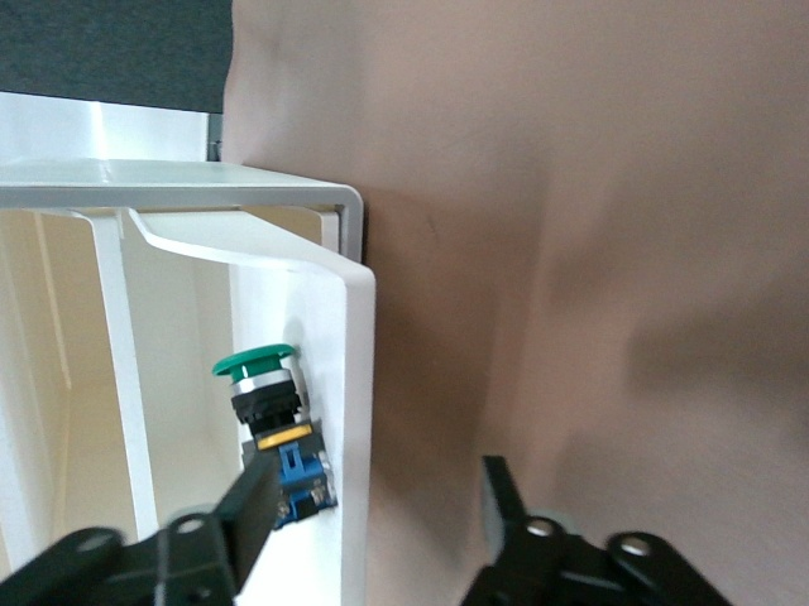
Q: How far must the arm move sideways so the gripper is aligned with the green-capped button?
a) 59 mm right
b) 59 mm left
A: b) 59 mm left
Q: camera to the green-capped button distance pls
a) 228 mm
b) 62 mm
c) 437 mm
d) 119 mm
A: a) 228 mm
